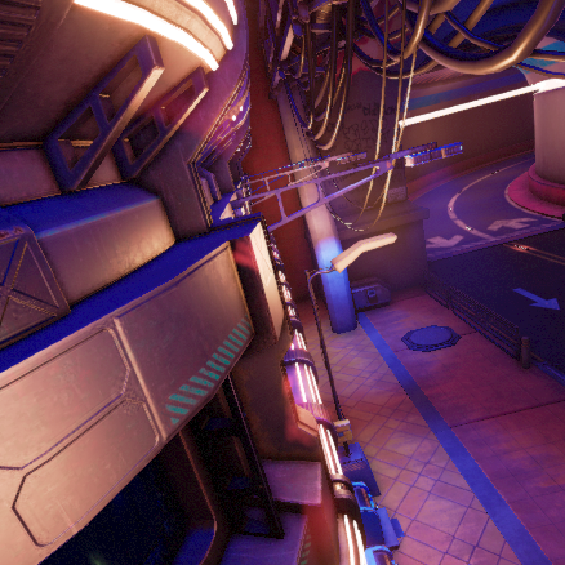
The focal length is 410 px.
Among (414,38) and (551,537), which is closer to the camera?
(414,38)

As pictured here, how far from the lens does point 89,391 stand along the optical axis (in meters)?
1.49

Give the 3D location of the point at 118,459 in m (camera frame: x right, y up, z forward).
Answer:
(-0.66, -0.71, 1.56)

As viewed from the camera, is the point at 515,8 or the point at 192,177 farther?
the point at 515,8

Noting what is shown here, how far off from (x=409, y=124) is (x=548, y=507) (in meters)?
51.7

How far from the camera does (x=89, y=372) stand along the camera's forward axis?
1504 millimetres

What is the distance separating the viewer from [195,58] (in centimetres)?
247

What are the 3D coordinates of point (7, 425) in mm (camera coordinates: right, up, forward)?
(-871, -455, 1246)

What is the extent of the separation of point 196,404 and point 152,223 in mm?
1320

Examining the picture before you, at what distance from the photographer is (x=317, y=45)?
1369cm

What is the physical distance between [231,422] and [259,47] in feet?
70.7

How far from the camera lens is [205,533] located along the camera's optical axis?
9.33ft

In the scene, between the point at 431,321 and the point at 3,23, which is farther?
the point at 431,321

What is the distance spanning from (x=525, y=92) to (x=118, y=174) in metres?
73.9

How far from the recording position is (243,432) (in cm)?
275

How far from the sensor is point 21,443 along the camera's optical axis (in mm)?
1272

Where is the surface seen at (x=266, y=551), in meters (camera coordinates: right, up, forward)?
(-0.12, -2.04, 2.92)

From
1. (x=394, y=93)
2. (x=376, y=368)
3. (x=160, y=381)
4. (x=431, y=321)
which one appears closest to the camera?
(x=160, y=381)

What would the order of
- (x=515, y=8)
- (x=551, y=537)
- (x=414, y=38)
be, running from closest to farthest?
1. (x=414, y=38)
2. (x=551, y=537)
3. (x=515, y=8)

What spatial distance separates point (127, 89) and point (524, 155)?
228ft

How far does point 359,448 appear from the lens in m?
9.98

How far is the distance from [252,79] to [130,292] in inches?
870

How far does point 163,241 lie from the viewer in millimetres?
2856
